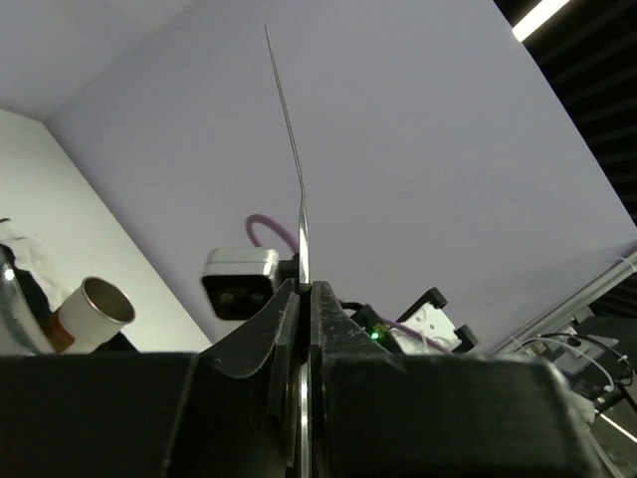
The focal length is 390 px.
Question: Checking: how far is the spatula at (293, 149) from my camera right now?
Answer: Close to 849 millimeters.

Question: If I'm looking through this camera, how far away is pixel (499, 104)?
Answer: The camera is 849 millimeters from pixel (499, 104).

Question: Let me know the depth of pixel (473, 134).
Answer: Looks like 854 millimeters.

